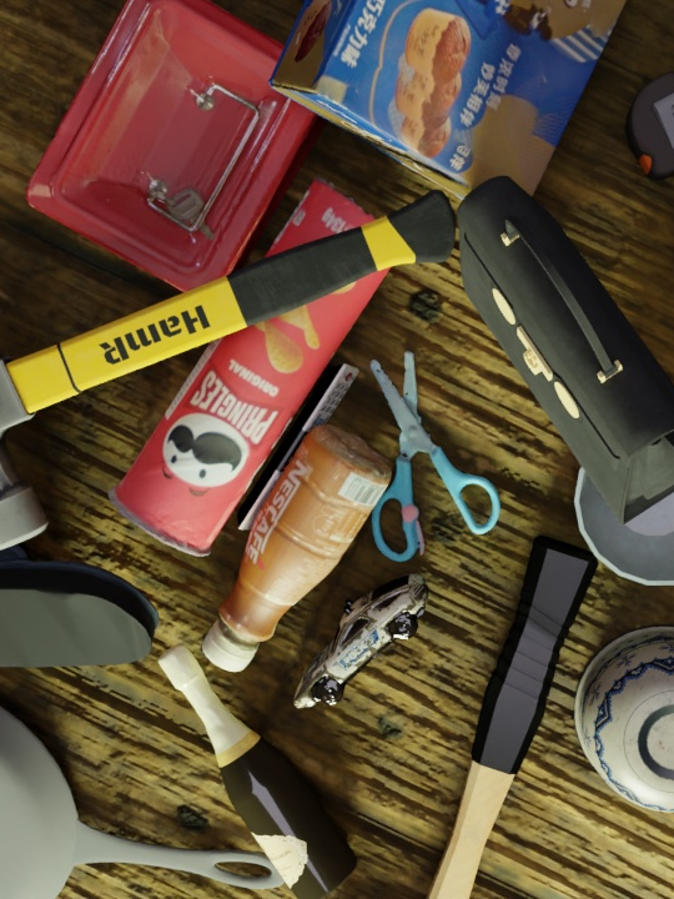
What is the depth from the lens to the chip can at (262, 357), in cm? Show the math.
Edges: (362, 211), (150, 536)
True size across the line of sight ≈ 23.8 cm
Apparent size = sqrt((362 - 150)^2 + (536 - 211)^2) = 388 px
Focal length ≈ 1150 px
Distance = focal length * true size / apparent size = 1150 * 23.8 / 388 = 70.5 cm
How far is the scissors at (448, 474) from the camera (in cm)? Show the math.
Edges: (411, 351), (473, 534)
True size across the line of sight ≈ 12.3 cm
Apparent size = sqrt((473 - 411)^2 + (534 - 351)^2) = 193 px
Distance = focal length * true size / apparent size = 1150 * 12.3 / 193 = 73.3 cm
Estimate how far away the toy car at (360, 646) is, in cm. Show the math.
Edges: (293, 701), (426, 582)
True size across the line of sight ≈ 11.4 cm
Apparent size = sqrt((426 - 293)^2 + (701 - 582)^2) = 178 px
Distance = focal length * true size / apparent size = 1150 * 11.4 / 178 = 73.7 cm
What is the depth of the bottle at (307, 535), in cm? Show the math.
Edges: (360, 438), (216, 667)
True size across the line of sight ≈ 17.0 cm
Apparent size = sqrt((360 - 216)^2 + (667 - 438)^2) = 271 px
Distance = focal length * true size / apparent size = 1150 * 17.0 / 271 = 72.1 cm
